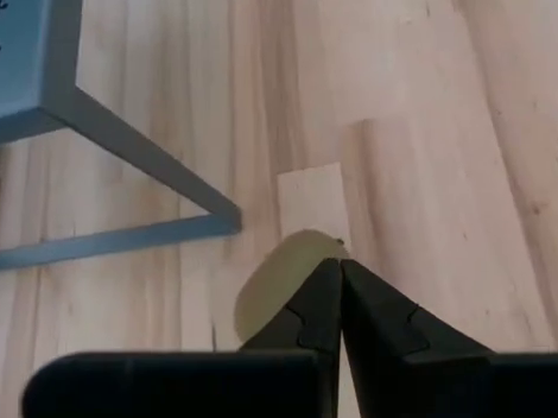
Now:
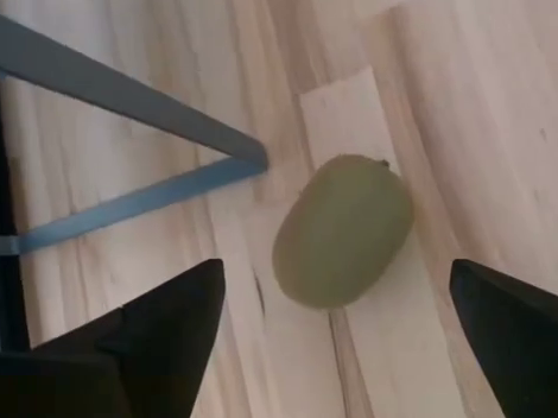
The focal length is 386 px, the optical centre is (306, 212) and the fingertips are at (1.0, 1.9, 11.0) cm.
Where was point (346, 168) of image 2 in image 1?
[308, 241]
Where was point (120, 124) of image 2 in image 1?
[113, 165]
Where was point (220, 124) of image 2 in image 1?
[206, 184]
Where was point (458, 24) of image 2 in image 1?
[411, 143]
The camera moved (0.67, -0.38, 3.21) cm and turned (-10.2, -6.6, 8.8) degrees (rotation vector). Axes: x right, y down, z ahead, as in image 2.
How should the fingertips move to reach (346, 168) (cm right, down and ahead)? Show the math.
Match in image 1: (308, 241)
Lens distortion: small
Corrected for the turn = (308, 241) rotated by (10.2, 6.6, -8.8) degrees = (352, 168)
Disparity in x = 352 - 346 = 6 px, too small to triangulate
Depth by eye ≈ 16.1 cm
Right of the camera = (x - centre x) * depth / focal length = (346 - 306) * 16.1 / 386 = 1.7 cm
Down from the camera = (y - centre y) * depth / focal length = (168 - 212) * 16.1 / 386 = -1.8 cm
From the fingertips = (right, down, depth) - fingertips = (1.7, -1.8, 16.1) - (1.0, 1.9, 11.0) = (0.7, -3.7, 5.1) cm
Would the fingertips close on that exact spot? no
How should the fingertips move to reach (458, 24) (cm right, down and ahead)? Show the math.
Match in image 1: (411, 143)
Lens distortion: small, but the parallax is too slight for a reliable depth
Depth by eye ≈ 17.8 cm
Right of the camera ≈ 7.1 cm
Down from the camera ≈ -8.8 cm
From the fingertips = (right, down, depth) - fingertips = (7.1, -8.8, 17.8) - (1.0, 1.9, 11.0) = (6.1, -10.7, 6.8) cm
Would the fingertips close on that exact spot? no
